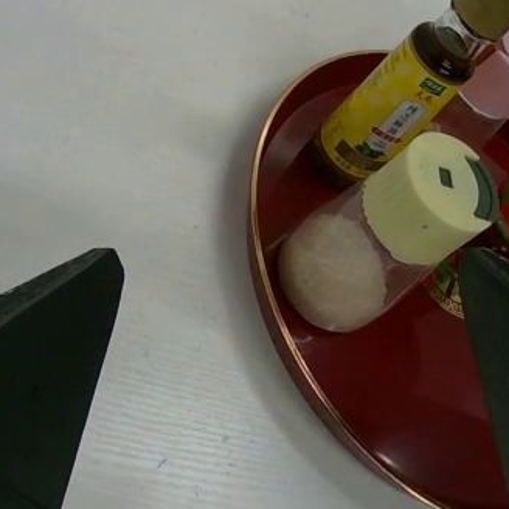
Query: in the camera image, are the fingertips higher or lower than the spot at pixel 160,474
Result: In the camera image, the fingertips appear higher than the spot at pixel 160,474.
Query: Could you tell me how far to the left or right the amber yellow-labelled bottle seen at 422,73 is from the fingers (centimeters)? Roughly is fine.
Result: Measured left/right from the fingertips, the amber yellow-labelled bottle seen at 422,73 sits 6cm right.
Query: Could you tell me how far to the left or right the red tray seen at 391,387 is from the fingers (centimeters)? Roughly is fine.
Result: Measured left/right from the fingertips, the red tray seen at 391,387 sits 5cm right.
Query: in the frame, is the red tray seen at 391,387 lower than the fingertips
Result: Yes.
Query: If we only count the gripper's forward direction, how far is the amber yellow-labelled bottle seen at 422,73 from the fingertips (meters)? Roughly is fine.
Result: The forward offset of the amber yellow-labelled bottle seen at 422,73 from the gripper's fingertips along the gripper's pointing direction is 0.14m.
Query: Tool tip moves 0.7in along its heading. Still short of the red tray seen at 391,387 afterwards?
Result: yes
